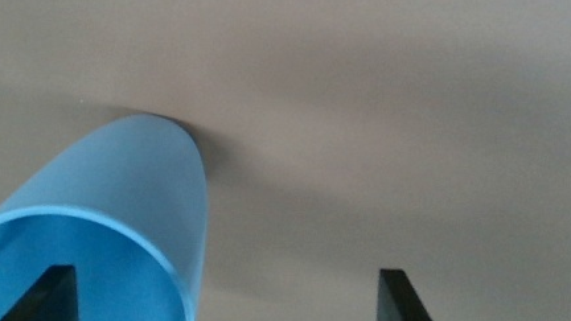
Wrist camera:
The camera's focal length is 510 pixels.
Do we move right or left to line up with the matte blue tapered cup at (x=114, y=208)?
Left, as far as I can tell.

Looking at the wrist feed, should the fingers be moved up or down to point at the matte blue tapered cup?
Up, as the camera sees it.

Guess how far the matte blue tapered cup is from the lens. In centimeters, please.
It's 14.7 centimeters away.

